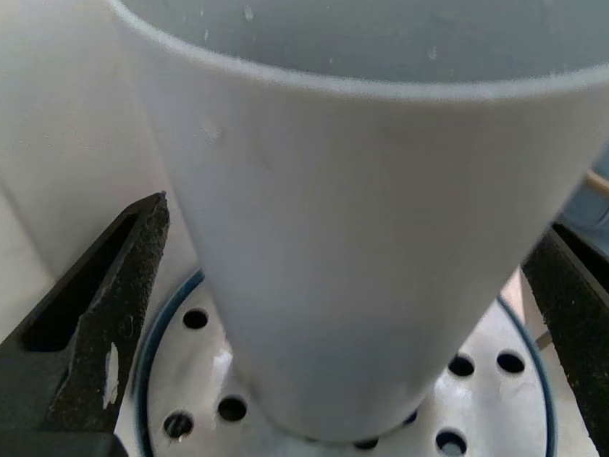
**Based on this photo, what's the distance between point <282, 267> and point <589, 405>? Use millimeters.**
70

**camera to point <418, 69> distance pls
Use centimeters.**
11.1

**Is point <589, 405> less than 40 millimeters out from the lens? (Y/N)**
N

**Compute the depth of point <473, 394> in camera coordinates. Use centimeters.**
14.0

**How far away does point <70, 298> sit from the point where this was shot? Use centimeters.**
9.1

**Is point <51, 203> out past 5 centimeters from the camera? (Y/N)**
Y

